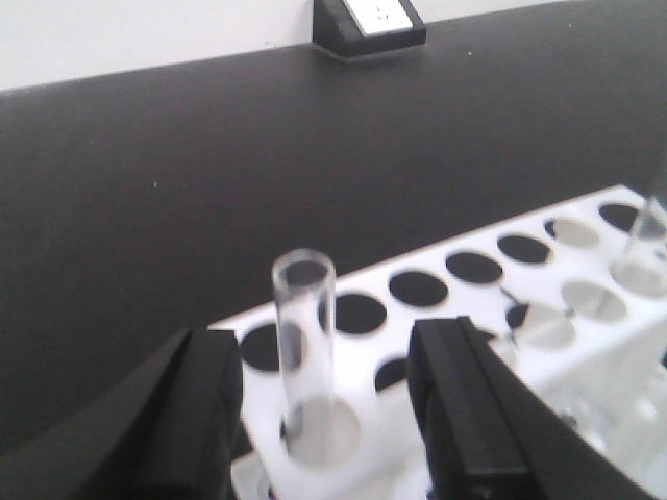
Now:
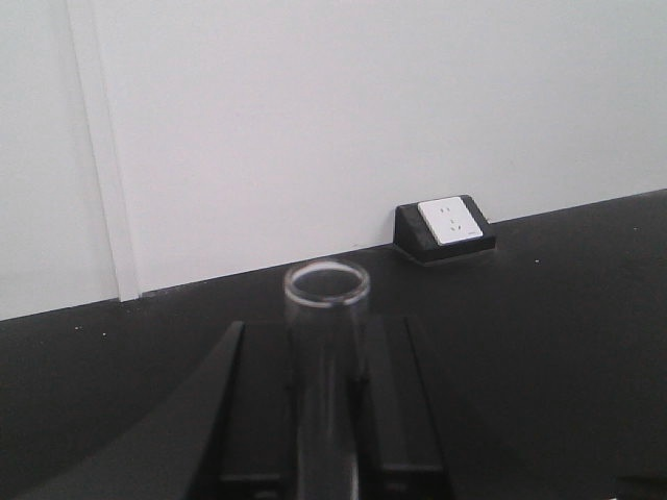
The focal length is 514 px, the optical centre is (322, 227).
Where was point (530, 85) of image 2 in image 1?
out of view
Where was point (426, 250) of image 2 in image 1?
[349, 42]
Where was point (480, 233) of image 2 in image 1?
[410, 24]
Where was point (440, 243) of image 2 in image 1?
[365, 33]
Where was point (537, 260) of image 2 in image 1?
[470, 53]
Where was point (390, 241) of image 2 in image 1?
[308, 39]
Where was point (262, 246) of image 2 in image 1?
[149, 38]
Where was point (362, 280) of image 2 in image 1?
on the gripper
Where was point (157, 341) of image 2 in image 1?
[16, 139]
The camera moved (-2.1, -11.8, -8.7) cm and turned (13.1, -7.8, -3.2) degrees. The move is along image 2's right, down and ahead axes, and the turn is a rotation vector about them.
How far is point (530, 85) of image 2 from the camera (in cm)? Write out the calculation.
Match in image 1: out of view, so can't triangulate
Estimated depth ≈ 89.6 cm
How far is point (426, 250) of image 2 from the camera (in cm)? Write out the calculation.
Match in image 1: (349, 42)
Lens distortion: small
Corrected for the turn = (349, 42) rotated by (-13.1, 7.8, 3.2) degrees = (424, 168)
Disparity in y = 168 - 250 = -82 px
Pixels from centre = 168 - 227 = -59 px
Depth = (focal length × move down - pixels from centre × move ahead) / disparity = (514 × (-11.8) - (-59) × (-8.7)) / (-82) = (-6065.2 - 513.3) / (-82) = -6578.5 / (-82) = 80.2 cm
